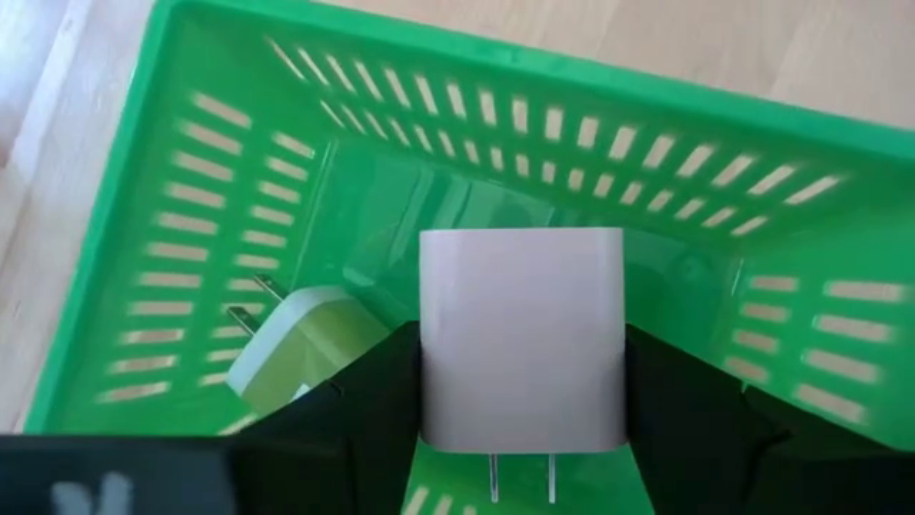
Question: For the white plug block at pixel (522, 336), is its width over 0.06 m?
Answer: no

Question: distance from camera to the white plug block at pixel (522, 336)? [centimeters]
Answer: Estimated at 8.7 cm.

